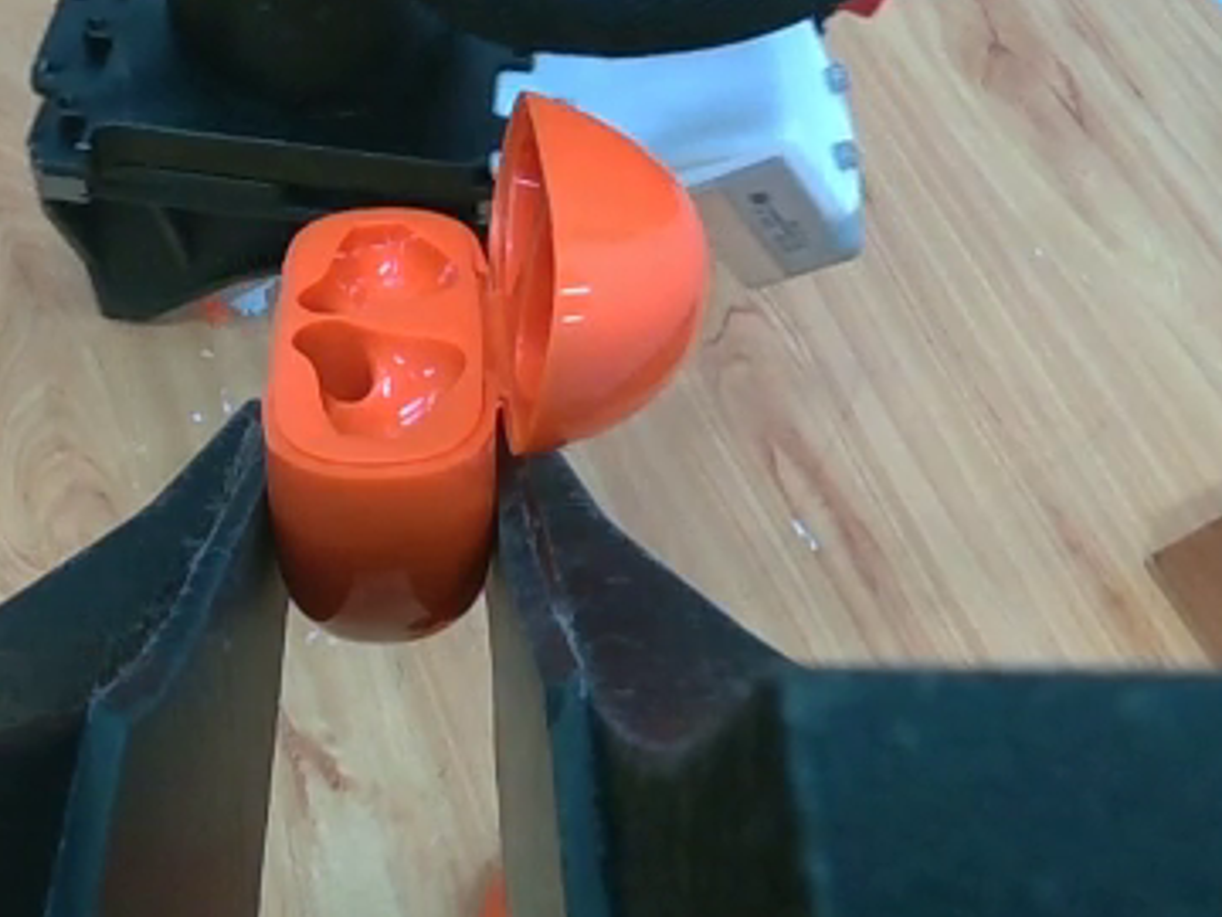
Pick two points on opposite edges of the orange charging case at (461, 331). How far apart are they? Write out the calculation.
True size ≈ 4.7 cm
Edges: (279, 539), (629, 141)
Size in pixels = √((629 − 279)² + (539 − 141)²) = 530 px
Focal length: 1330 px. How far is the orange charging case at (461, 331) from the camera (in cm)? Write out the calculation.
Depth = focal length × true size ÷ size in pixels = 1330 × 4.7 ÷ 530 = 11.8 cm
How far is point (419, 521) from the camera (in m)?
0.109
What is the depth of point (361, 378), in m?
0.123
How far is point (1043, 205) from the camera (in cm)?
46.8
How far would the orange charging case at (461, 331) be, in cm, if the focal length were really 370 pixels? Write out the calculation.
Depth = focal length × true size ÷ size in pixels = 370 × 4.7 ÷ 530 = 3.3 cm
